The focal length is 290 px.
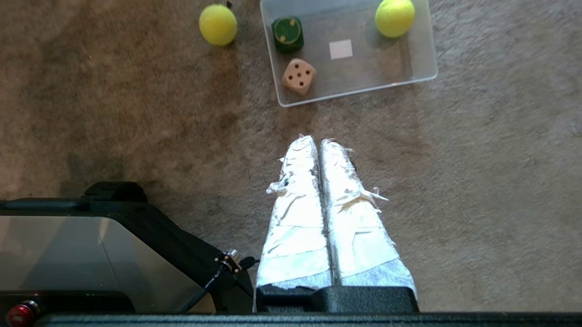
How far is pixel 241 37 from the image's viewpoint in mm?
550

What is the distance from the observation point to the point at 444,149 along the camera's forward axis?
559 millimetres

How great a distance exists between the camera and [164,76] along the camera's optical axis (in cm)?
56.2

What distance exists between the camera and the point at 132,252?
33.6cm

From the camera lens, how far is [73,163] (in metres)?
0.585

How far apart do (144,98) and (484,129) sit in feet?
2.160

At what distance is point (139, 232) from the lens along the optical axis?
335mm

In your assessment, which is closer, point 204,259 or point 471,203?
point 204,259

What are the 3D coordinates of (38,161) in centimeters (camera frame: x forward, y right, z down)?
(58.8, -51.2, -0.7)

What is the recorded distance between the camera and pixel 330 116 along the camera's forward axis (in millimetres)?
558

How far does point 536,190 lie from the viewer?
56.4cm

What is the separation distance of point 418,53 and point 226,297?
1.672 ft

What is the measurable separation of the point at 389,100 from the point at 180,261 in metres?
0.448

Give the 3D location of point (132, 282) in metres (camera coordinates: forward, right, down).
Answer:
(0.341, -0.187, 0.138)

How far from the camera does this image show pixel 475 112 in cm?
55.1

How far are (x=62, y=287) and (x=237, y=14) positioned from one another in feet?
1.650

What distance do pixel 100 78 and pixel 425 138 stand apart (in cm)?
64.0

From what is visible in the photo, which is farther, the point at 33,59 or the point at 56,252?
the point at 33,59

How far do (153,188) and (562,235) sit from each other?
81.9 centimetres

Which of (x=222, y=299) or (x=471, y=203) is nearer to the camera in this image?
(x=222, y=299)

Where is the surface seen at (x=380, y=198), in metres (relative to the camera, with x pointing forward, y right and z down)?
(0.570, 0.174, 0.065)
